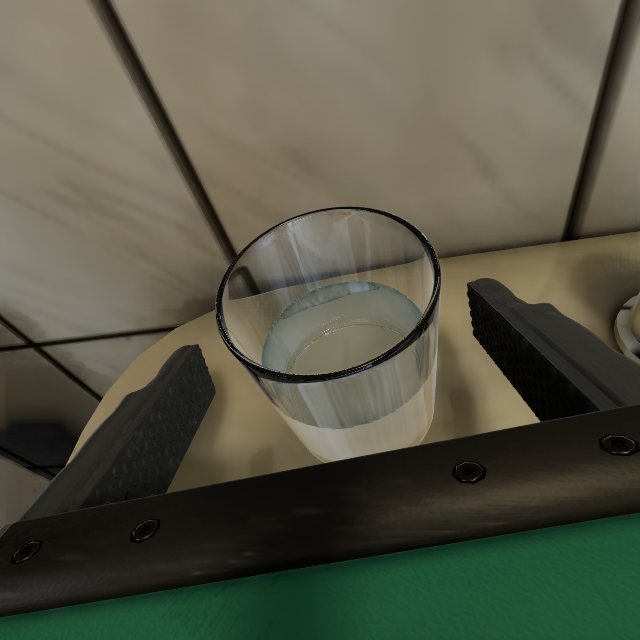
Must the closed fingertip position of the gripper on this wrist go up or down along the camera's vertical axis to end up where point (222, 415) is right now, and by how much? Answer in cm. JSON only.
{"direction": "down", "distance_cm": 4.3}

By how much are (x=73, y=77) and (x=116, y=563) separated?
21.2 cm

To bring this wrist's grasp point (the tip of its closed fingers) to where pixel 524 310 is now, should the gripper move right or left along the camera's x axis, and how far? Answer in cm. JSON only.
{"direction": "right", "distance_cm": 5.6}

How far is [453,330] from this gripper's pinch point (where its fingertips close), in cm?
8.6

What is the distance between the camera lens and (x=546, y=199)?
0.793 ft

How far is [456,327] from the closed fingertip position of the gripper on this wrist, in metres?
0.088

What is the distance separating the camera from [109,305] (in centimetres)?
32.5

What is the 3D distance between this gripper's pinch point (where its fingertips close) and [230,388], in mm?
91

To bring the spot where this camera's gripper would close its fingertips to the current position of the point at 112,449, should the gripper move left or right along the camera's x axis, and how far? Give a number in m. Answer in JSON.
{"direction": "left", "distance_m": 0.062}

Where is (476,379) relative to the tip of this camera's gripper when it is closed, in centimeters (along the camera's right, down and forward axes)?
(7.1, 2.1, 3.5)

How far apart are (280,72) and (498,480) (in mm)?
191

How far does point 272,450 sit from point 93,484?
12.1 centimetres

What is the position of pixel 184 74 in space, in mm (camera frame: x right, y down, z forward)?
(-60, -108, 197)

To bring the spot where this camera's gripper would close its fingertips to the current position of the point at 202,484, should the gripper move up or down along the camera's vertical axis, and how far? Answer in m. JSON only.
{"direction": "down", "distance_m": 0.072}

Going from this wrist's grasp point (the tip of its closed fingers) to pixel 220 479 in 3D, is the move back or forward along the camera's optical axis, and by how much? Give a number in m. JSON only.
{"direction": "forward", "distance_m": 0.033}

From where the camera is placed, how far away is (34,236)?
275mm

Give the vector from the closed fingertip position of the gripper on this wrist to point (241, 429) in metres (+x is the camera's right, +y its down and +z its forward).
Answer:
(-0.047, 0.048, 0.047)

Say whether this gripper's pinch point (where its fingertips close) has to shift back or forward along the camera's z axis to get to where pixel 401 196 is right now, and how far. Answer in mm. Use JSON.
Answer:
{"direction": "forward", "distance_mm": 58}

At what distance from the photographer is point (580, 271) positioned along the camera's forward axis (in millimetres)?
246

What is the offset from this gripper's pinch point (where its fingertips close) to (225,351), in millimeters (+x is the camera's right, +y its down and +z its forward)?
(-62, 11, 82)
